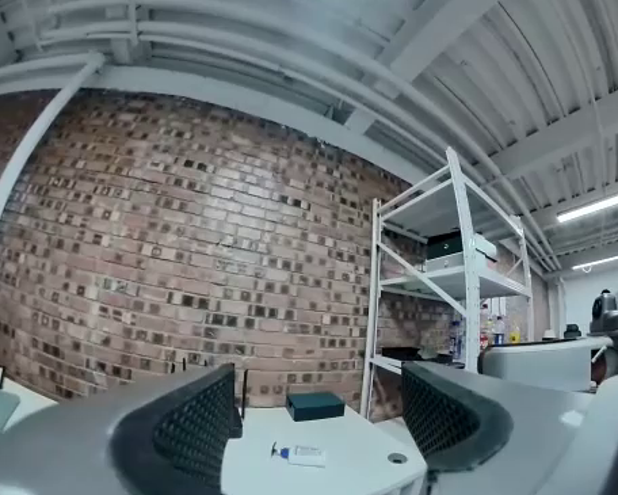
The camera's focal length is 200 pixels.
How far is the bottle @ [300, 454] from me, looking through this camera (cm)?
42.3 centimeters.
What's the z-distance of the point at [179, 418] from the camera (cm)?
4.4 centimeters.
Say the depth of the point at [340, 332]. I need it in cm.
101.3 centimeters.
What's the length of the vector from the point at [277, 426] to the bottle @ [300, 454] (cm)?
23.5 centimeters.
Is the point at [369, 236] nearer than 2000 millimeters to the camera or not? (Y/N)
Y.
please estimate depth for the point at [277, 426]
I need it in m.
0.618 meters.
